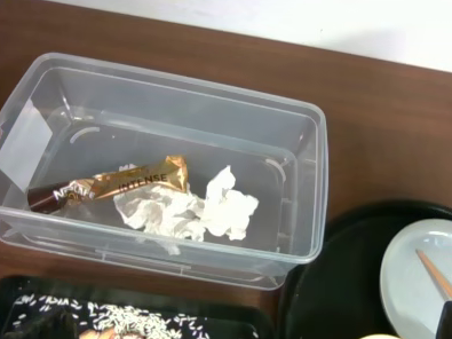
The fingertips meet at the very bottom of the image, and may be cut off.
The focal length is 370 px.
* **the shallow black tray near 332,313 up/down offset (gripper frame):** 0.234 m down.
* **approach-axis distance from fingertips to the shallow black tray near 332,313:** 0.245 m.
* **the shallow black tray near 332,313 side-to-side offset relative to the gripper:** 0.081 m to the right.
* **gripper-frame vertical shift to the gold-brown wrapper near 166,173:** 0.088 m down.
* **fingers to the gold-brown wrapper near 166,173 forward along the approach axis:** 0.301 m.
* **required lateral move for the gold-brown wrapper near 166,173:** Left.
